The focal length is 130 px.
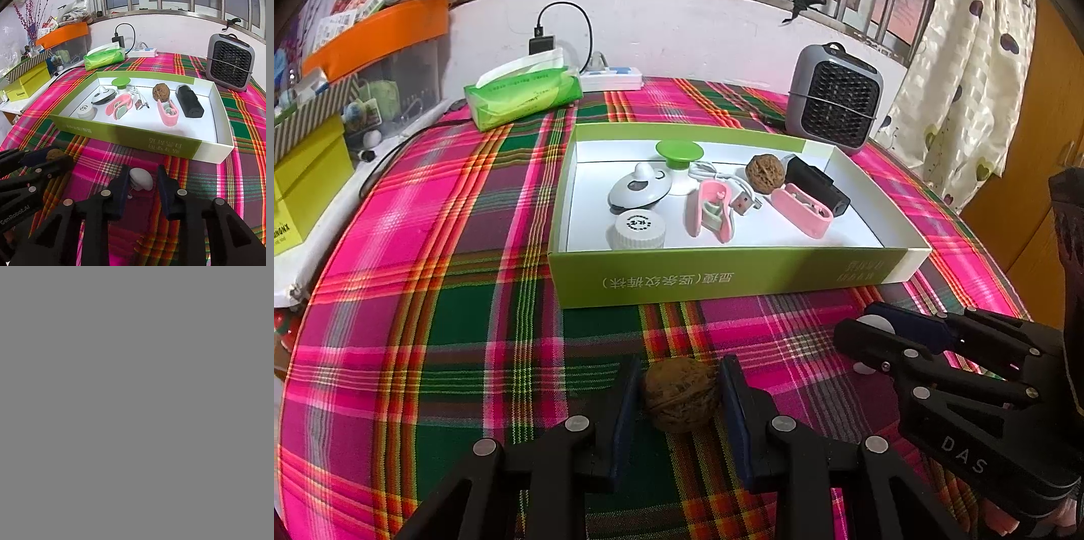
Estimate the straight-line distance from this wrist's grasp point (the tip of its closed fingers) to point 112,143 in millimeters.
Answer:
55

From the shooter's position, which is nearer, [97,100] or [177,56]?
[97,100]

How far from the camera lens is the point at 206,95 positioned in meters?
0.201

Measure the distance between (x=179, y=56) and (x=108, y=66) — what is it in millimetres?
281

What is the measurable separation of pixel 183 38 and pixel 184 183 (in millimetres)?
569

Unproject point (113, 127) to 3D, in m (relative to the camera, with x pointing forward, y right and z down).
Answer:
(0.129, -0.020, -0.005)

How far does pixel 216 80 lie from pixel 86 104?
11.21 inches

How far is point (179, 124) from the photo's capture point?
0.165 metres

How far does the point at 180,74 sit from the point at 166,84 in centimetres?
10.9

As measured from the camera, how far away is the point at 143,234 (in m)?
0.084

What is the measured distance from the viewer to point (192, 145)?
0.360ft

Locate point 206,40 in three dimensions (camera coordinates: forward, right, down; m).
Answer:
(0.361, 0.306, -0.404)

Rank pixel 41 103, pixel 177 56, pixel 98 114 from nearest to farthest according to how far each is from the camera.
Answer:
pixel 98 114 → pixel 41 103 → pixel 177 56

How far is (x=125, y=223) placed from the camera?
0.309 feet

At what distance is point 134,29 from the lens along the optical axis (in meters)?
0.435

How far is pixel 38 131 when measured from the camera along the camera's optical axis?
0.649ft

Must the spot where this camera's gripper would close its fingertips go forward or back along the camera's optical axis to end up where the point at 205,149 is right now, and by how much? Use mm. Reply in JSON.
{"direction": "back", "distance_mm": 20}

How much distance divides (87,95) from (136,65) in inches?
7.29

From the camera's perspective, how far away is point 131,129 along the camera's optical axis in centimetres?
12.2

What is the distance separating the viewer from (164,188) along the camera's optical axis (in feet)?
0.268

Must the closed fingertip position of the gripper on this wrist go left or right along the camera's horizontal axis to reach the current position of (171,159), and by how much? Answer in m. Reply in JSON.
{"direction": "right", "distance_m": 0.032}

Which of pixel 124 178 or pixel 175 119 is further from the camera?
pixel 175 119

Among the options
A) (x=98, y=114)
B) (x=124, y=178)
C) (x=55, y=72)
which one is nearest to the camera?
(x=124, y=178)

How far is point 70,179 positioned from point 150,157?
99 mm

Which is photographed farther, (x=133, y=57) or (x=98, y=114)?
(x=133, y=57)

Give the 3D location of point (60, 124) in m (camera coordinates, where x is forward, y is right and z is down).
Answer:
(0.165, -0.109, -0.014)

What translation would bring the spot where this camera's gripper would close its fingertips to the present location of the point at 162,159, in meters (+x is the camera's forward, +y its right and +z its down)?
(0.007, 0.022, -0.011)
